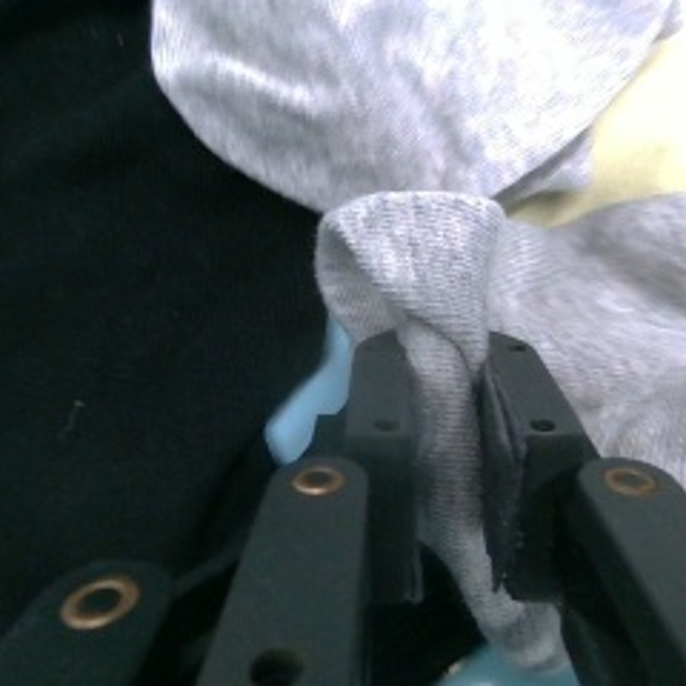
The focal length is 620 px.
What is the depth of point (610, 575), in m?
0.061
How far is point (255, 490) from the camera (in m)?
0.137
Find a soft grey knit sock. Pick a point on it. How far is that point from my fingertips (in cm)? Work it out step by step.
Where the fingertips would meet: at (433, 384), depth ≈ 11.4 cm
Soft grey knit sock: at (355, 98), depth ≈ 10.6 cm
Ahead = object depth − fingertip depth = 10.6 − 11.4 = -0.8 cm
Right of the fingertips ≈ -1.4 cm
Down from the fingertips ≈ -4.9 cm
Total distance = √(ahead² + right² + down²) = √((-0.8)² + (-1.4)² + (-4.9)²) = 5.2 cm
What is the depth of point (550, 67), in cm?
11.5
